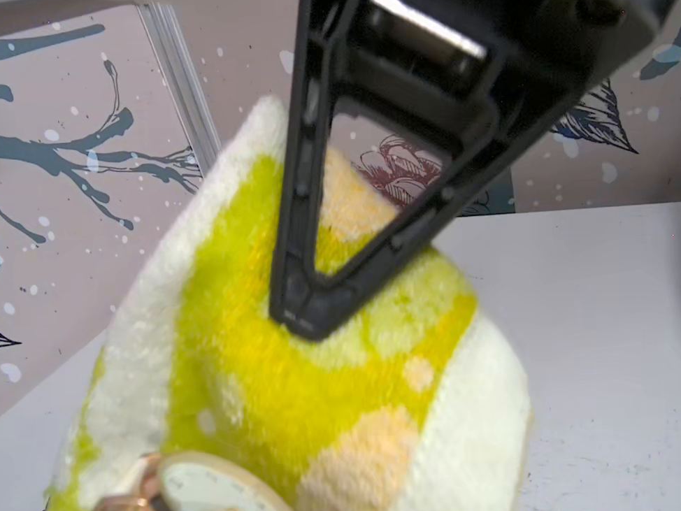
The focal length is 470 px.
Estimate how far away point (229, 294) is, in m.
0.117
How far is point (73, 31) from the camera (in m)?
0.680
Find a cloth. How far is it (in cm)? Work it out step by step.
Location: (377, 421)
Endpoints: (122, 302), (515, 494)
Size in the image = sqrt((515 - 122)^2 + (494 - 302)^2) = 437 px
Real size ≈ 10.4 cm
Depth = focal length * real size / size in the image = 470 * 10.4 / 437 = 11.2 cm
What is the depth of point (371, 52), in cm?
10.7
